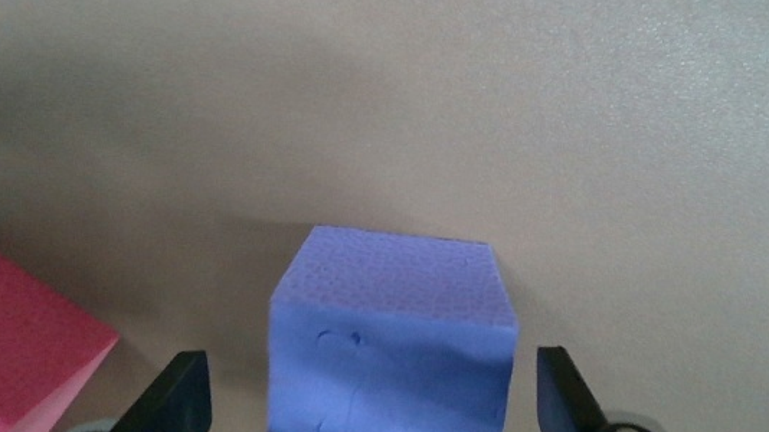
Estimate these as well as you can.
If the image were flipped left-to-right, on which side of the pink block at pixel (25, 347) would the purple block at pixel (393, 326) be, right or left?
A) left
B) right
A) left
If the purple block at pixel (393, 326) tows the pink block at pixel (25, 347) behind it, which way is the pair heading in the image, left or right?
A) right
B) left
A) right
